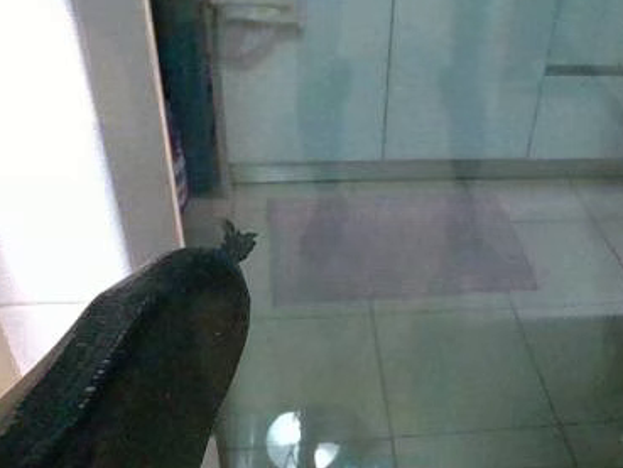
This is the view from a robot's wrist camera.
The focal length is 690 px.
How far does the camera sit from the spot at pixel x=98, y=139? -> About 356 mm.
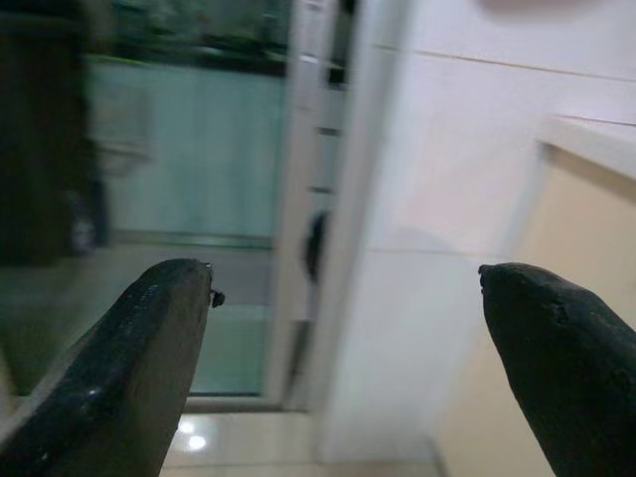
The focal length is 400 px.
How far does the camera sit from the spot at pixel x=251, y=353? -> About 909 mm.
